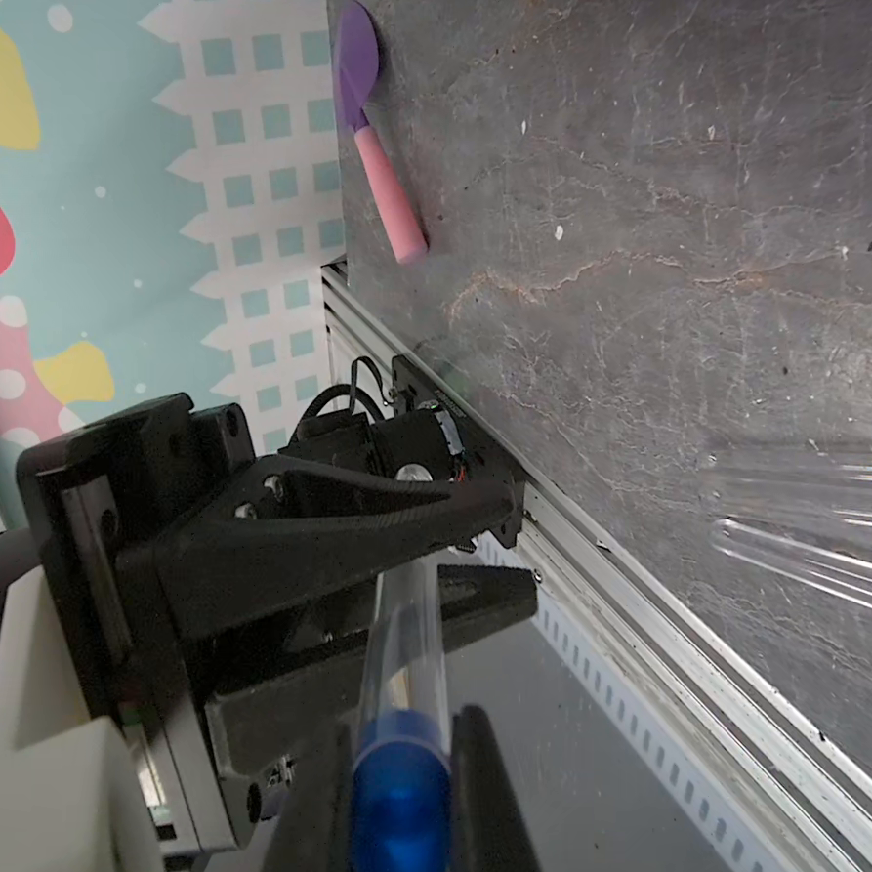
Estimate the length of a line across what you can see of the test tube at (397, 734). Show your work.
True size ~ 1.2 cm
Opposite edges: (359, 734), (449, 735)
Size in pixels = sqrt((449 - 359)**2 + (735 - 734)**2) = 90 px
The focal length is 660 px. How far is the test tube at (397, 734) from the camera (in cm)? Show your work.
Distance = focal length * true size / size in pixels = 660 * 1.2 / 90 = 8.8 cm
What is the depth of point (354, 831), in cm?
8.3
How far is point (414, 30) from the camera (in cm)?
45.5
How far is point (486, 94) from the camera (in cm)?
39.8
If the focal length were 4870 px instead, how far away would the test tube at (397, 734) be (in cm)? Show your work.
Distance = focal length * true size / size in pixels = 4870 * 1.2 / 90 = 64.9 cm
